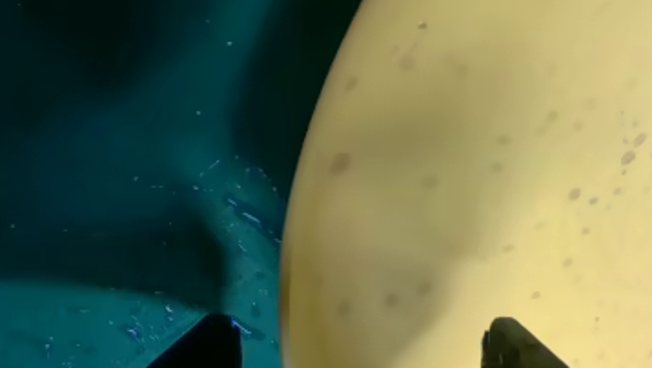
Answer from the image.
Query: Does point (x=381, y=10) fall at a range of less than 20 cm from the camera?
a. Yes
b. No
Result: a.
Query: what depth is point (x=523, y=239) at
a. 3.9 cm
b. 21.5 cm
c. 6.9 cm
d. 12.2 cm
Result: d.
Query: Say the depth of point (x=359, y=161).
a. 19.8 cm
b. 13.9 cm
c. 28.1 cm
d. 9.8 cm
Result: d.
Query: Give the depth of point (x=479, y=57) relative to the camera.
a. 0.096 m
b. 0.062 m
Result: a.
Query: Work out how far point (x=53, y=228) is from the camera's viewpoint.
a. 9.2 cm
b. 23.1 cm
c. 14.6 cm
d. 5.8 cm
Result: a.
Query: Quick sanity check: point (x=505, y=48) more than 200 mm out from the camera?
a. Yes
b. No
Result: b.
